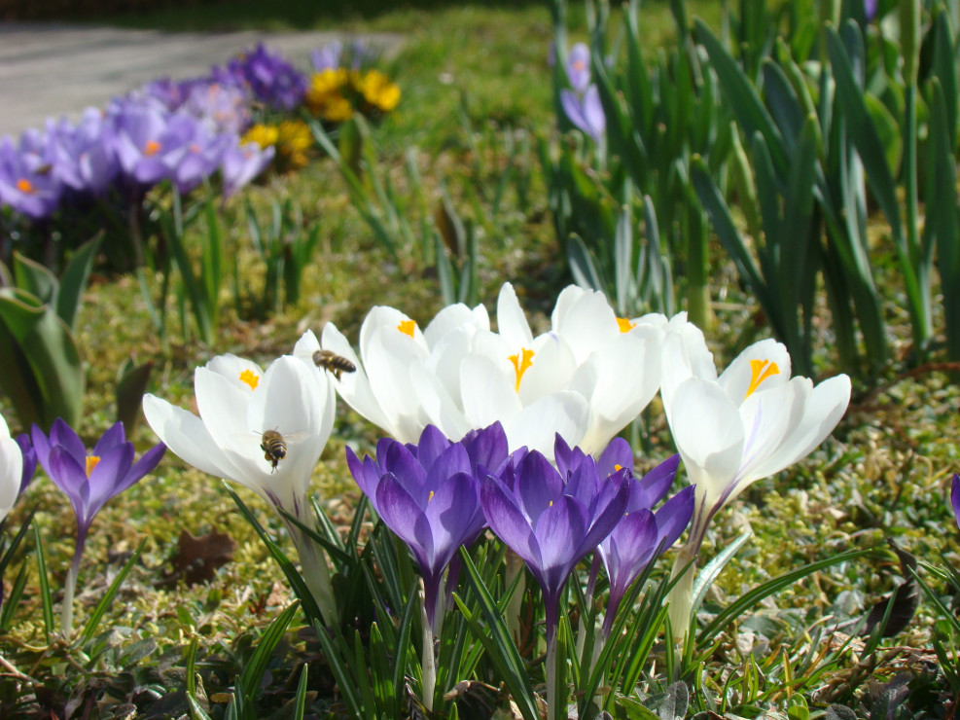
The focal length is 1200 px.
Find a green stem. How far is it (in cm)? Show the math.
Pixel: (427, 657)
Opposite edges: (421, 583), (431, 710)
Size in the image = √((431 − 421)² + (710 − 583)²) = 127 px
Real size ≈ 3.7 cm
Depth = focal length × real size / size in the image = 1200 × 3.7 / 127 = 35.0 cm
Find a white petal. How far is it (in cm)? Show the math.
Pixel: (707, 437)
Opposite edges: (697, 378), (716, 500)
Size in the image = √((716 − 697)² + (500 − 378)²) = 123 px
Real size ≈ 3.5 cm
Depth = focal length × real size / size in the image = 1200 × 3.5 / 123 = 34.1 cm
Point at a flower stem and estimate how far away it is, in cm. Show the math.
Pixel: (71, 588)
Opposite edges: (63, 638), (81, 530)
Size in the image = √((81 − 63)² + (638 − 530)²) = 109 px
Real size ≈ 3.8 cm
Depth = focal length × real size / size in the image = 1200 × 3.8 / 109 = 41.8 cm
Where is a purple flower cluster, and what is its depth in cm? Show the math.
Pixel: (522, 508)
Opposite edges: (359, 485), (686, 525)
Size in the image = √((686 − 359)² + (525 − 485)²) = 329 px
Real size ≈ 8.9 cm
Depth = focal length × real size / size in the image = 1200 × 8.9 / 329 = 32.5 cm
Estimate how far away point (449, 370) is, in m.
0.370
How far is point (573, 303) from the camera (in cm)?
39.8
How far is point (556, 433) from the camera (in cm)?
34.4
